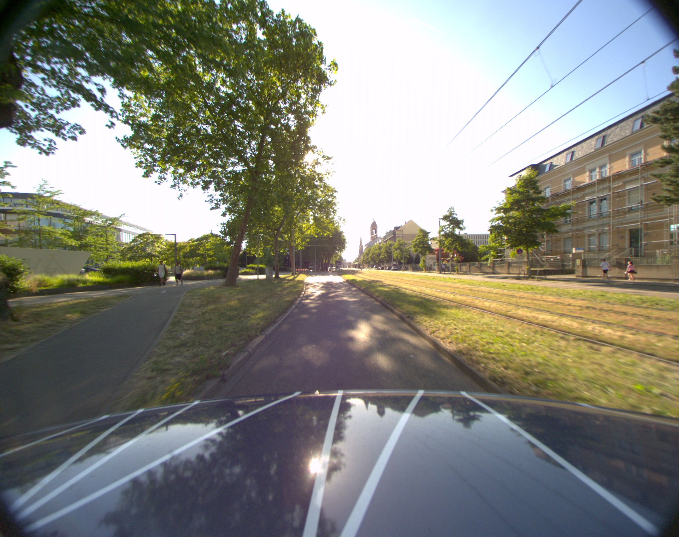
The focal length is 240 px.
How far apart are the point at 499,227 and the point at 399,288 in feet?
54.9

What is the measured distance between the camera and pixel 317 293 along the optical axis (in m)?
15.5

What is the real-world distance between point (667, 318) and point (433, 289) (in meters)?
8.27

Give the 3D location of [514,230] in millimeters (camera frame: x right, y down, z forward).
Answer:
(17628, -4102, 24212)

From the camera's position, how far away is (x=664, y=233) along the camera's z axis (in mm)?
23833

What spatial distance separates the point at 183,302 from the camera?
1000cm

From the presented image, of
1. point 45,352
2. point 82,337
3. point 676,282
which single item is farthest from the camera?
point 676,282

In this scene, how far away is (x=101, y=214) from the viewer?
133ft

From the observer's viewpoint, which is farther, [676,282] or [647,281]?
[647,281]

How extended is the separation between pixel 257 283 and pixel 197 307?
11.6 meters

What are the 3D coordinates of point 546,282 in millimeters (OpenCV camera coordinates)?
(18450, 1053, 21448)

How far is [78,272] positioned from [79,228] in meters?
25.8

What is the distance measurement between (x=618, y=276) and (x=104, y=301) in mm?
34888

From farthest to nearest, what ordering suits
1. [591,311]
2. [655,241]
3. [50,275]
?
[655,241] > [50,275] > [591,311]

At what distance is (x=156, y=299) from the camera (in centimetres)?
1075

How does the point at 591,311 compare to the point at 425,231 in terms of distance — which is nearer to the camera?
the point at 591,311

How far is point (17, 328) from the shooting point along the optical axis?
542 cm

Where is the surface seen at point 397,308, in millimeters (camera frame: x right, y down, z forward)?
(1979, 1302, 8314)

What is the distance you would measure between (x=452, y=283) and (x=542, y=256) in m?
30.5

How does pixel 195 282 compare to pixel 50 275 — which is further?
pixel 195 282

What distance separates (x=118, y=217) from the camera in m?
41.3

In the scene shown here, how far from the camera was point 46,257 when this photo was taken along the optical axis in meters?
14.7

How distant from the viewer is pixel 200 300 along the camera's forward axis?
10414 millimetres
